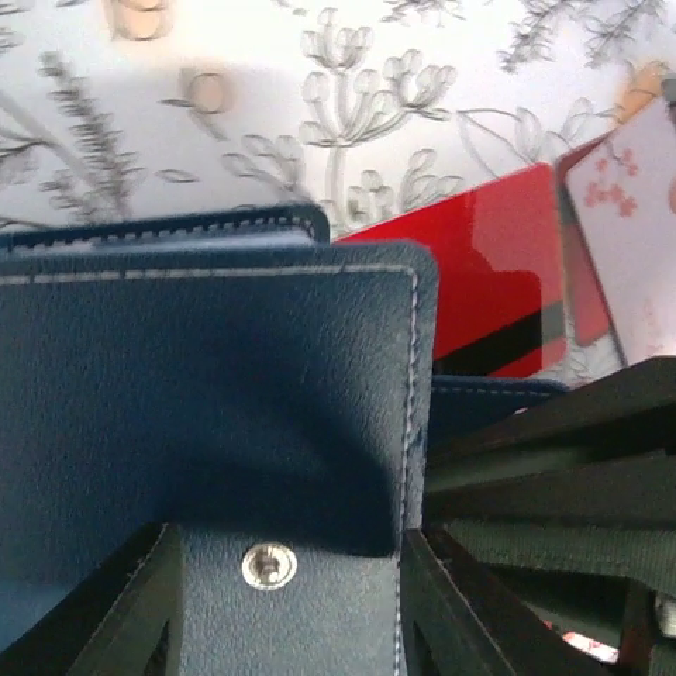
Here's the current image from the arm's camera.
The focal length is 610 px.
Q1. how far do the fingers have to go forward to get to the red VIP card near (486, 231)
Tell me briefly.
A1. 6.9 centimetres from the fingertips.

Q2. With depth held fixed, what translation aligns the gripper with the red VIP card near (486, 231)? Tell me briefly.
A2. 4.5 centimetres to the right and 3.3 centimetres up, roughly.

